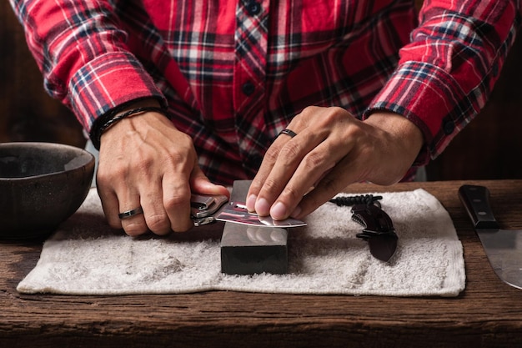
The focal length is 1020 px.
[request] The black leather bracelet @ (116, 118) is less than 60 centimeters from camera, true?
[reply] No.
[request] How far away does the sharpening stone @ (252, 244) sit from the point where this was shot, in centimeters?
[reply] The sharpening stone @ (252, 244) has a depth from the camera of 110.9 centimeters.
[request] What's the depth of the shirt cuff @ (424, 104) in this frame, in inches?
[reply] The range from the camera to the shirt cuff @ (424, 104) is 51.9 inches.
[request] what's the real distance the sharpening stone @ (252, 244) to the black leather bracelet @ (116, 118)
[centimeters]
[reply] The straight-line distance between the sharpening stone @ (252, 244) and the black leather bracelet @ (116, 118) is 32.0 centimeters.
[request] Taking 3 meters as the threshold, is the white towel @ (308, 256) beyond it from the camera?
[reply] No.
